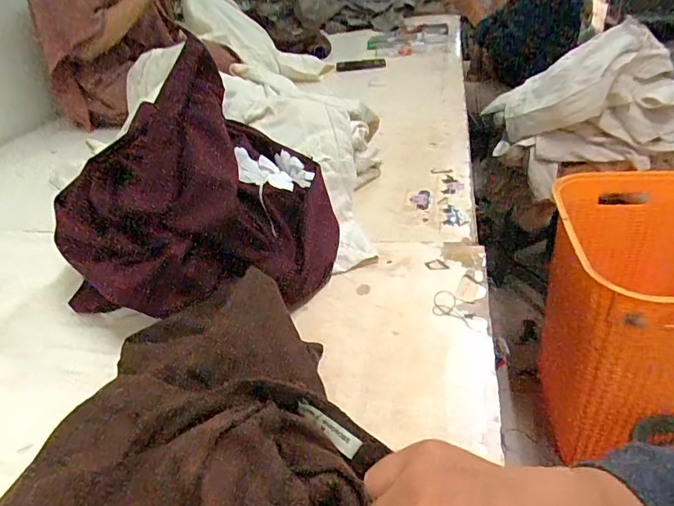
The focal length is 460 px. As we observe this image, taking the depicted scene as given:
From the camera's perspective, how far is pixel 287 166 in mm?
650

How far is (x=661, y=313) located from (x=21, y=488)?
0.876m

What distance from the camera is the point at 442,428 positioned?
42.3 centimetres

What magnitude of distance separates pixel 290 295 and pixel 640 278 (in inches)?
40.60

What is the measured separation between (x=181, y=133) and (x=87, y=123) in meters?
0.817

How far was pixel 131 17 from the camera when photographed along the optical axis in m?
1.167

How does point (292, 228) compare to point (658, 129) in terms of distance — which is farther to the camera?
point (658, 129)

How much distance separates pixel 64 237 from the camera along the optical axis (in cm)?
55.7

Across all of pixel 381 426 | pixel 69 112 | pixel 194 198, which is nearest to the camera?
pixel 381 426

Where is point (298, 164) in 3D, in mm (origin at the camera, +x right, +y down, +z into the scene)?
(-56, -127, 659)

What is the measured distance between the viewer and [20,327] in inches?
23.23

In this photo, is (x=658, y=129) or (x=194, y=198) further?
(x=658, y=129)

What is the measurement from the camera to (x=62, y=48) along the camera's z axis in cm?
110.8

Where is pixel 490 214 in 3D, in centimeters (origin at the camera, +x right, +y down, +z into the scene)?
(47.9, -11.9, 143.5)

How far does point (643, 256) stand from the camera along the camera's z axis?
1.156 metres

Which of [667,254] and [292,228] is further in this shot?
[667,254]

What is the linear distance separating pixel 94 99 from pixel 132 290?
894mm

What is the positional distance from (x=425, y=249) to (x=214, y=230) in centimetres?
28.4

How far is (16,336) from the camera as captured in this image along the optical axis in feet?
1.888

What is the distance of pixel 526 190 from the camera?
1.314m

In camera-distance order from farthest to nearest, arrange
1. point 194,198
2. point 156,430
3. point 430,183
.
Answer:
point 430,183, point 194,198, point 156,430

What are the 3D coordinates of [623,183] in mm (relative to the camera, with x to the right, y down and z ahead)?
(675, -163, 1082)

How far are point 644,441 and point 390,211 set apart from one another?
2.493 ft
